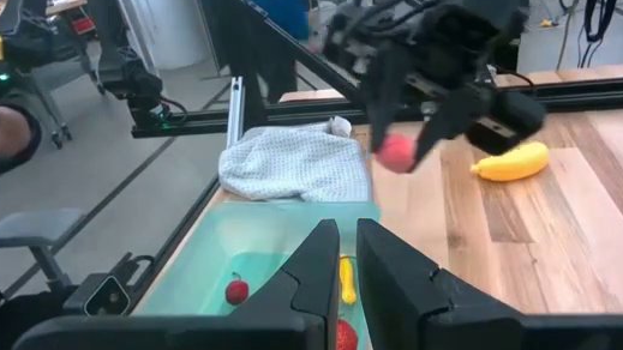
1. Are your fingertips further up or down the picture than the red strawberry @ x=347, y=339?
The fingertips are further up in the picture.
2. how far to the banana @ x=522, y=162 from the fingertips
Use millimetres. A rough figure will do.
The gap is 434 mm.
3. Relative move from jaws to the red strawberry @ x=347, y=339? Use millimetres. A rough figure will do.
About 21 mm right, 197 mm down and 160 mm forward.
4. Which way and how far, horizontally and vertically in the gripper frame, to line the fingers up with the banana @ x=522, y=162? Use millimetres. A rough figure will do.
To line the gripper up with the banana @ x=522, y=162 in its own frame, it should move 245 mm right and 103 mm down.
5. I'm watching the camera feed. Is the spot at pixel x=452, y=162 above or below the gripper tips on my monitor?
The spot at pixel x=452, y=162 appears above the gripper tips in the shot.
